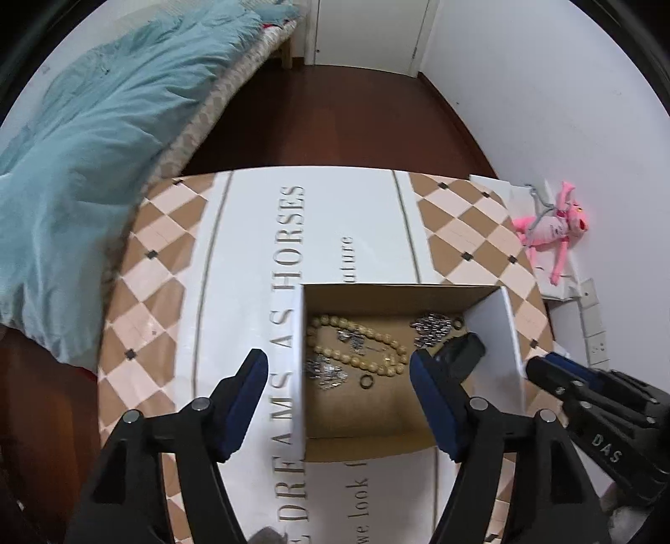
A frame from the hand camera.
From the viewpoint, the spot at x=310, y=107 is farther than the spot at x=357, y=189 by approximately 33.5 inches.
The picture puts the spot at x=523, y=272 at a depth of 11.5 inches.
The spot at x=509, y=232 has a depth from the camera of 12.6 inches.
